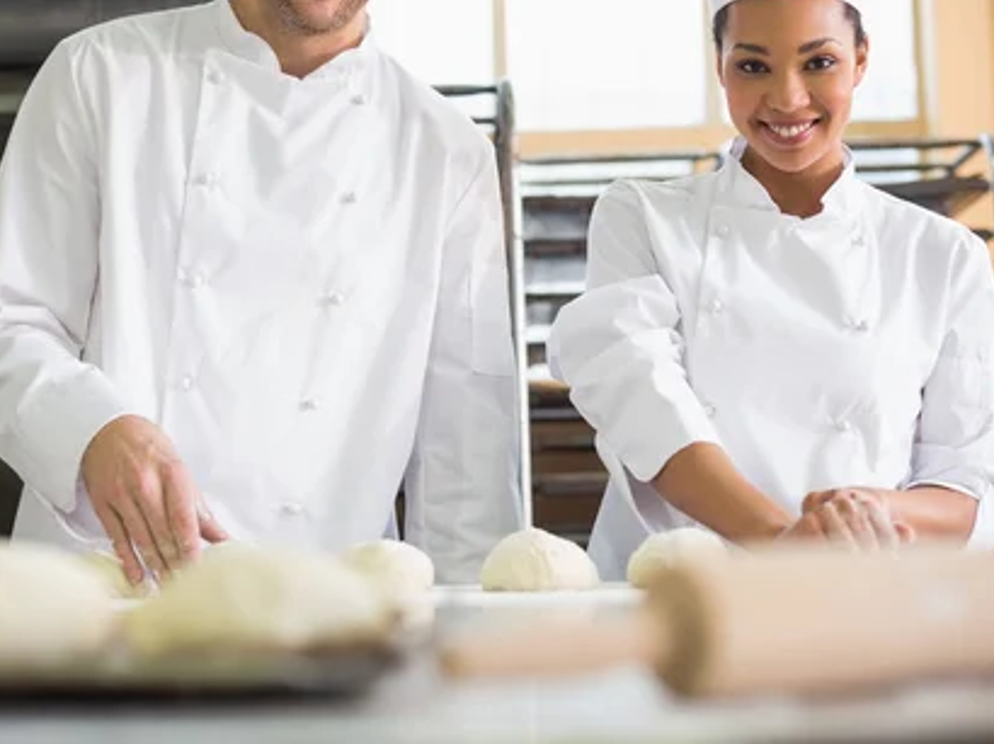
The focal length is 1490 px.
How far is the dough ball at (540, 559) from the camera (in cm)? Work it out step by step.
Edges: (480, 572), (598, 572)
Actual size ≈ 9.9 cm
Size in pixels = 598 − 480 = 118 px
Depth = focal length × actual size / size in pixels = 1490 × 9.9 / 118 = 125.0 cm
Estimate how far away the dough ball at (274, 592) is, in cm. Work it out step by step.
Edges: (127, 615), (393, 610)
Actual size ≈ 10.1 cm
Size in pixels = √((393 − 127)² + (615 − 610)²) = 266 px
Depth = focal length × actual size / size in pixels = 1490 × 10.1 / 266 = 56.6 cm
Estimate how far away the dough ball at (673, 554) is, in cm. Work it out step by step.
Edges: (626, 578), (721, 538)
Actual size ≈ 8.7 cm
Size in pixels = √((721 − 626)² + (578 − 538)²) = 103 px
Depth = focal length × actual size / size in pixels = 1490 × 8.7 / 103 = 125.9 cm
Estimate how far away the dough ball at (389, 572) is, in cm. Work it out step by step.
Edges: (363, 544), (428, 592)
Actual size ≈ 6.5 cm
Size in pixels = √((428 − 363)² + (592 − 544)²) = 81 px
Depth = focal length × actual size / size in pixels = 1490 × 6.5 / 81 = 119.6 cm
